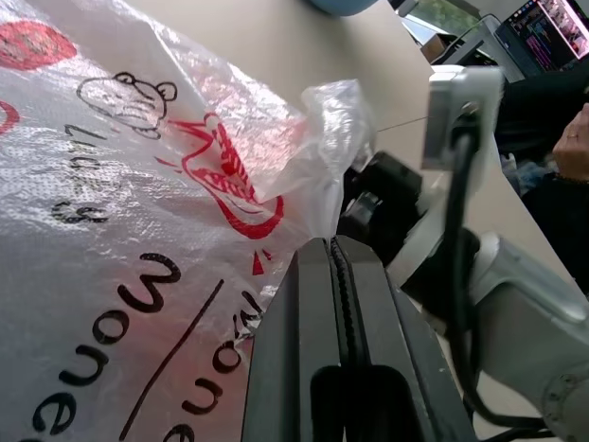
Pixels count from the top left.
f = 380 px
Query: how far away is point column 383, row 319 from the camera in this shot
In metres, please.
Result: About 0.065 m
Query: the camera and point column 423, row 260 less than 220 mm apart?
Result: Yep
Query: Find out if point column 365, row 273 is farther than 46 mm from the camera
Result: Yep
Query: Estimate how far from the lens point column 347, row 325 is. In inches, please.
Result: About 2.6 in
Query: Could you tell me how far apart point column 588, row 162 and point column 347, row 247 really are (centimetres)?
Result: About 99.7 cm
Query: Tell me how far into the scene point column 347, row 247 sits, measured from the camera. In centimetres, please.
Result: About 8.5 cm
